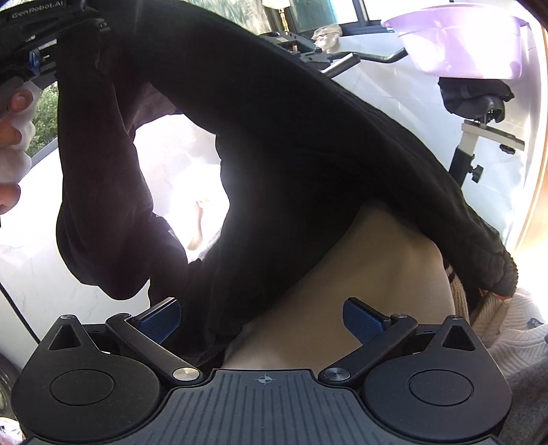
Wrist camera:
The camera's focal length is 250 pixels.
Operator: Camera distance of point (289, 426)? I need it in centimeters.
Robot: 4.0 centimeters.
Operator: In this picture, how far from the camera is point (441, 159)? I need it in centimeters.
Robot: 82.6 centimeters.
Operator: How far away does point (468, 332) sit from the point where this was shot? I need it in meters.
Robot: 0.063 meters.
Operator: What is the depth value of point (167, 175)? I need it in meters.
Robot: 1.041 meters.
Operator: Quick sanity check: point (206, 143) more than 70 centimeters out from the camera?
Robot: Yes.
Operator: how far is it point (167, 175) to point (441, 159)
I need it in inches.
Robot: 45.7 inches.
